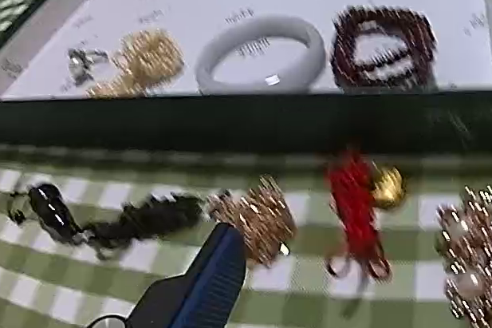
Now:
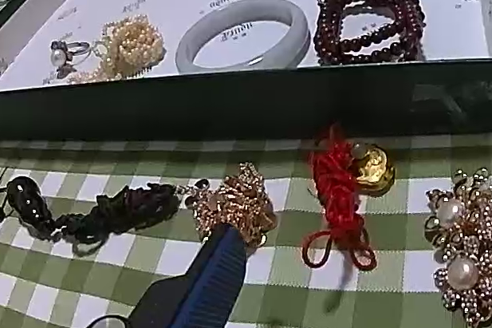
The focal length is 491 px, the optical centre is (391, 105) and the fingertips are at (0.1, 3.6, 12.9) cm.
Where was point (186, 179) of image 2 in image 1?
[208, 189]
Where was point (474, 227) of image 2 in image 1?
[481, 241]
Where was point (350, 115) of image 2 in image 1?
[365, 134]
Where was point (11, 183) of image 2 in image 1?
[33, 189]
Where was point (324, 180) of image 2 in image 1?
[341, 195]
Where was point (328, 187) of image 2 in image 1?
[346, 202]
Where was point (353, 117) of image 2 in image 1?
[368, 136]
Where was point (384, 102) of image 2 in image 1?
[397, 123]
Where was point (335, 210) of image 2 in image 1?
[353, 223]
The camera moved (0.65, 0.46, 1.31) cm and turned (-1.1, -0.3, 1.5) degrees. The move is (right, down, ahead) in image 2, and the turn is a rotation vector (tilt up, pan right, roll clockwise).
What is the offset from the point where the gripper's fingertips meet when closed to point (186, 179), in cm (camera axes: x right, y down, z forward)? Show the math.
Match in image 1: (208, 189)
Lens distortion: too large to triangulate
Depth by eye ≈ 18.1 cm
Right of the camera ≈ -8.1 cm
Down from the camera ≈ 2.9 cm
From the fingertips = (right, down, depth) - fingertips = (-8.1, 2.9, 18.1) - (0.1, 3.6, 12.9) = (-8.2, -0.7, 5.2) cm
Between the fingers? no
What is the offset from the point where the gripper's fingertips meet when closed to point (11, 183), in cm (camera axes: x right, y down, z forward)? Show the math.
Match in image 1: (33, 189)
Lens distortion: too large to triangulate
Depth by eye ≈ 16.9 cm
Right of the camera ≈ -17.1 cm
Down from the camera ≈ 3.5 cm
From the fingertips = (right, down, depth) - fingertips = (-17.1, 3.5, 16.9) - (0.1, 3.6, 12.9) = (-17.2, -0.1, 4.0) cm
Between the fingers? no
